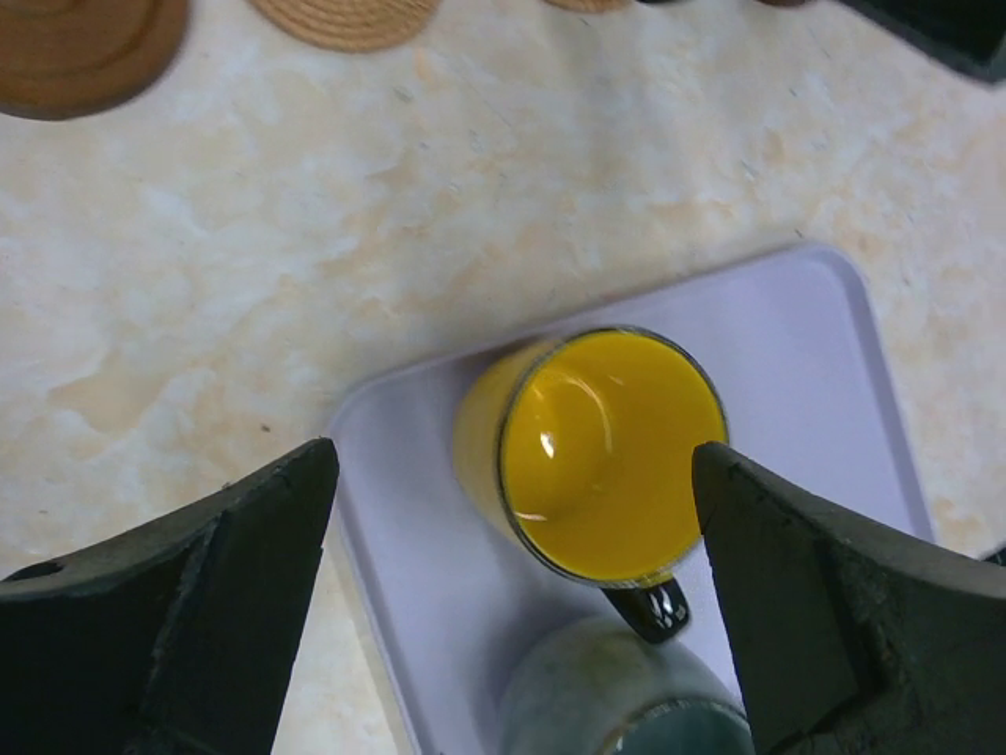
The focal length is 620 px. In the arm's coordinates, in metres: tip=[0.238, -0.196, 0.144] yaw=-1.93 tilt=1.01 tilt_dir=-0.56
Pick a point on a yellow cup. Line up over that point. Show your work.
Yellow cup: pixel (577, 433)
Where the gripper would land: (430, 453)
Gap right in the image ≈ 0.067 m
Gap up in the image ≈ 0.008 m
Image right, in the arm's axes = (cos(yaw), sin(yaw)) = (cos(-1.93), sin(-1.93)) = (-0.352, -0.936)
Image up, in the arm's axes = (-sin(yaw), cos(yaw)) = (0.936, -0.352)
Move = gap right * image right + gap up * image up = 0.067 * (-0.352, -0.936) + 0.008 * (0.936, -0.352) = (-0.016, -0.066) m
Goal = tip + move = (0.238, -0.196) + (-0.016, -0.066) = (0.222, -0.262) m
Length of the move = sqrt((-0.016)^2 + (-0.066)^2) = 0.068 m
Lined up to begin with (within 0.02 m)? 0.068 >= 0.02, so no
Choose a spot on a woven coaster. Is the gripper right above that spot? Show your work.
Woven coaster: pixel (334, 24)
Where the gripper would land: (430, 453)
Gap right in the image ≈ -0.047 m
Gap up in the image ≈ 0.185 m
Image right, in the arm's axes = (cos(yaw), sin(yaw)) = (cos(-1.93), sin(-1.93)) = (-0.352, -0.936)
Image up, in the arm's axes = (-sin(yaw), cos(yaw)) = (0.936, -0.352)
Move = gap right * image right + gap up * image up = -0.047 * (-0.352, -0.936) + 0.185 * (0.936, -0.352) = (0.190, -0.021) m
Goal = tip + move = (0.238, -0.196) + (0.190, -0.021) = (0.428, -0.217) m
Length of the move = sqrt(0.190^2 + (-0.021)^2) = 0.191 m
Lined up (within 0.02 m)? 0.191 >= 0.02, so no
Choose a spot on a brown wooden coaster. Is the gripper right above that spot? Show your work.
Brown wooden coaster: pixel (74, 55)
Where the gripper would land: (430, 453)
Gap right in the image ≈ -0.140 m
Gap up in the image ≈ 0.149 m
Image right, in the arm's axes = (cos(yaw), sin(yaw)) = (cos(-1.93), sin(-1.93)) = (-0.352, -0.936)
Image up, in the arm's axes = (-sin(yaw), cos(yaw)) = (0.936, -0.352)
Move = gap right * image right + gap up * image up = -0.140 * (-0.352, -0.936) + 0.149 * (0.936, -0.352) = (0.189, 0.079) m
Goal = tip + move = (0.238, -0.196) + (0.189, 0.079) = (0.427, -0.117) m
Length of the move = sqrt(0.189^2 + 0.079^2) = 0.205 m
Lined up (within 0.02 m)? 0.205 >= 0.02, so no
